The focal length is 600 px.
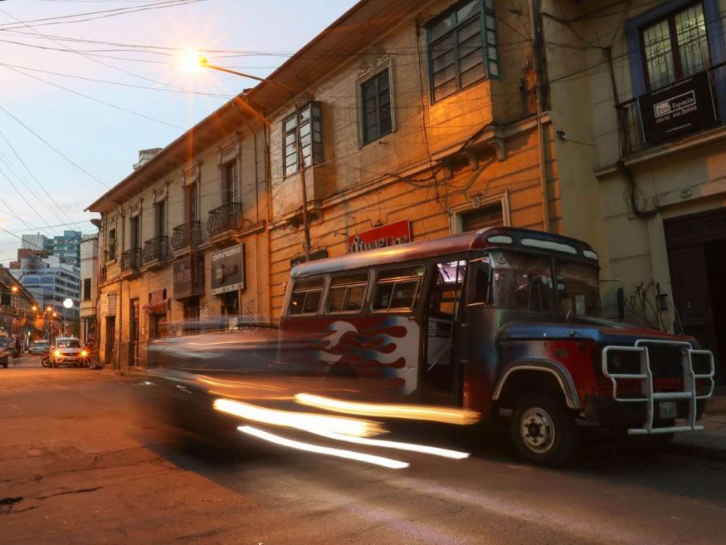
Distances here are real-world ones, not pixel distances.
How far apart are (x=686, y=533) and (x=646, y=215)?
818 centimetres

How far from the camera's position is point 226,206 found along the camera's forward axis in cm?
2235

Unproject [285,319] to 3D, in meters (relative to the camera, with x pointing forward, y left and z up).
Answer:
(10.56, 1.37, -0.83)

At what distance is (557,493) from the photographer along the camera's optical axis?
531cm

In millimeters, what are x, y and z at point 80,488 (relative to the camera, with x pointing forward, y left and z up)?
(5978, 2862, -2177)

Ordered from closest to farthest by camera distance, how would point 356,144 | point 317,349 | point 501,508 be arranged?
point 501,508
point 317,349
point 356,144

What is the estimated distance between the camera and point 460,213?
13.6 m

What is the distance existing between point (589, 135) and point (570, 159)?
91 cm

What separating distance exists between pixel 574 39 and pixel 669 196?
13.0ft

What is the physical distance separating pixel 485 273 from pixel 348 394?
249cm

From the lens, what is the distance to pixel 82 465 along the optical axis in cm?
696

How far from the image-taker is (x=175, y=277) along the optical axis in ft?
85.5

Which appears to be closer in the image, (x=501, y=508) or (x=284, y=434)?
(x=501, y=508)

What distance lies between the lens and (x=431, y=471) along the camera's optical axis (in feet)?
20.5

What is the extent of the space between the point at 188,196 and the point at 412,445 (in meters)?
21.1

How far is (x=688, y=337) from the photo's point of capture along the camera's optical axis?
6.89m

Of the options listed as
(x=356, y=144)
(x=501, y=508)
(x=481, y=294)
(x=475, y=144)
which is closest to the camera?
(x=501, y=508)

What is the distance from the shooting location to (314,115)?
1779 cm

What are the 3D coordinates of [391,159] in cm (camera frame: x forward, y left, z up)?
(1538, -72, 289)

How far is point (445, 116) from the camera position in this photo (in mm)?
13674

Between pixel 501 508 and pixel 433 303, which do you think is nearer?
pixel 501 508

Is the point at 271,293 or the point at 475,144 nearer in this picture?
the point at 475,144

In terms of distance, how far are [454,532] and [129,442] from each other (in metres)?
5.60
